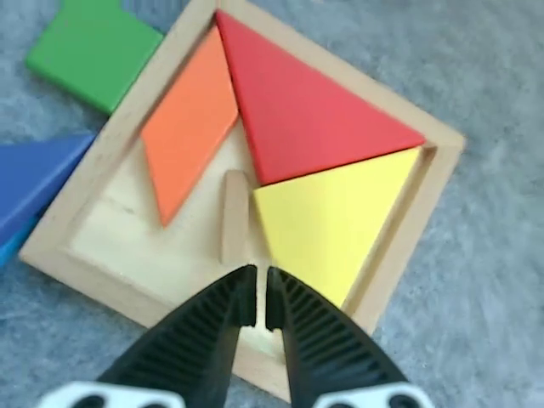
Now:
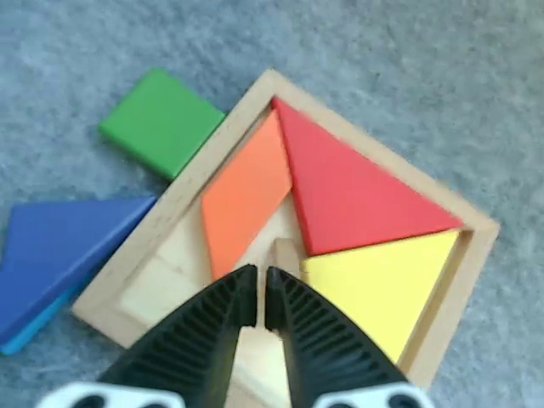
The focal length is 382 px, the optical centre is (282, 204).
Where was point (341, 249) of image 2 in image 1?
[294, 177]
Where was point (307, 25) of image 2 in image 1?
out of view
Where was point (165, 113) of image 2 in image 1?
[92, 40]
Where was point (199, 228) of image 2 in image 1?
[145, 164]
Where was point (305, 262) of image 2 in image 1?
[256, 192]
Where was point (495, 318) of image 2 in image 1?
[459, 237]
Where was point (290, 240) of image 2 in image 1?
[240, 171]
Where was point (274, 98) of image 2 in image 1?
[218, 11]
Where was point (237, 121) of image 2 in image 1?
[174, 44]
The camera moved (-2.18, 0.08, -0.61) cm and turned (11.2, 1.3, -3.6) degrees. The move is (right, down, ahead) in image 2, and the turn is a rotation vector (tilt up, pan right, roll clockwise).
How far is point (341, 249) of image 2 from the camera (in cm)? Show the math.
In image 1: (294, 177)
Lens distortion: small
Corrected for the turn = (294, 177) rotated by (-11.2, -1.3, 3.6) degrees = (285, 252)
Shift in x = 285 - 341 = -56 px
Pixels from centre = 285 - 282 = 3 px
Depth = (focal length × move right - pixels from centre × move ahead) / shift = (382 × (-2.18) - 3 × (-0.61)) / (-56) = (-832.76 - (-1.83)) / (-56) = -830.93 / (-56) = 14.8 cm
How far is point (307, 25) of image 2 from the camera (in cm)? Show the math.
In image 1: out of view, so can't triangulate
Depth ≈ 18.3 cm
